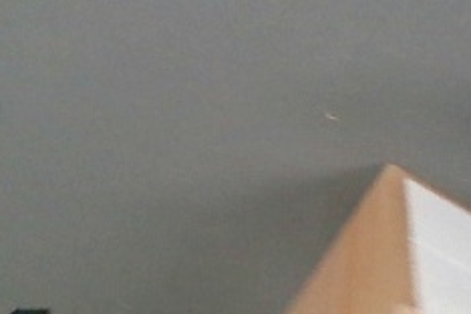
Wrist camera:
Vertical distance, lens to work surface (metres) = 0.550
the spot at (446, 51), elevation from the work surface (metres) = 0.000
